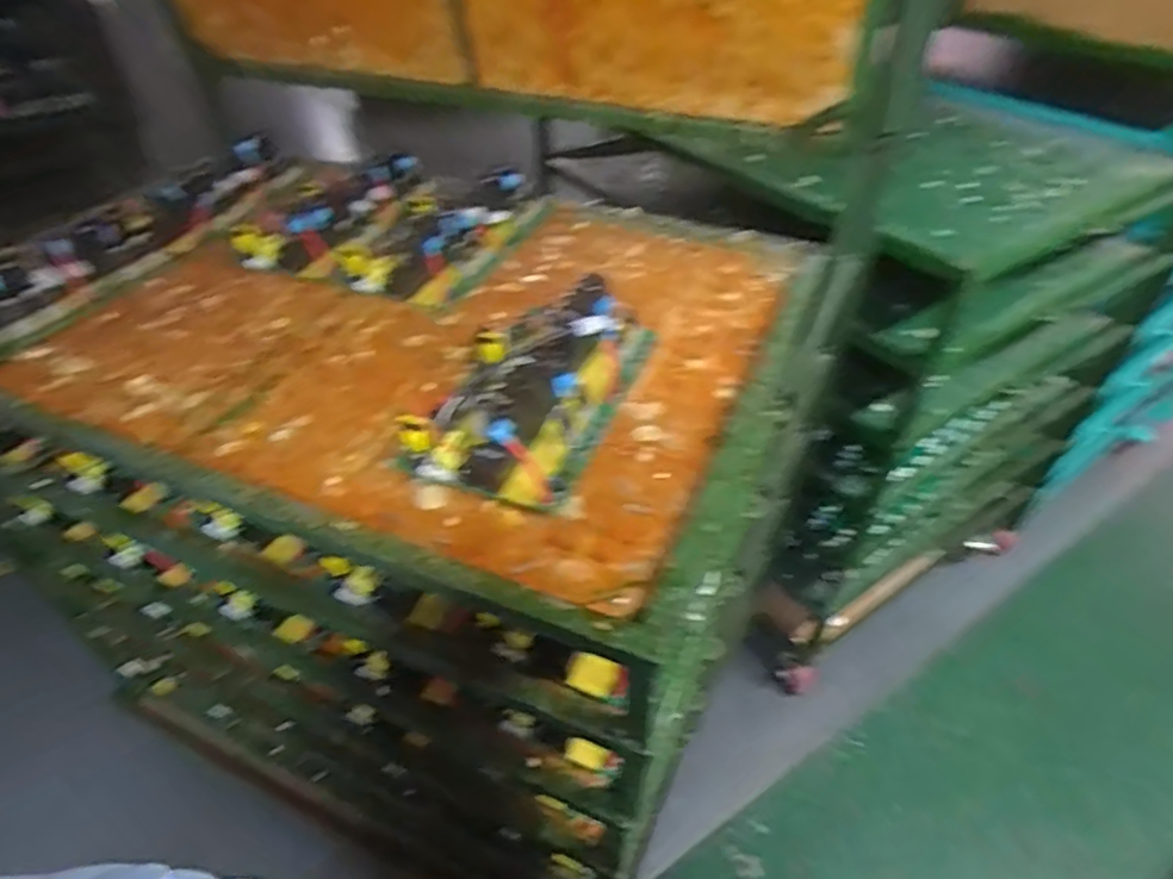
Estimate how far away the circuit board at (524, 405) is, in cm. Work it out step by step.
Edges: (600, 274), (413, 477)
True span ≈ 22.3 cm
Apparent span = √((600 - 413)² + (477 - 274)²) = 276 px
Focal length ≈ 700 px
Distance = focal length × true span / apparent span = 700 × 22.3 / 276 = 56.6 cm
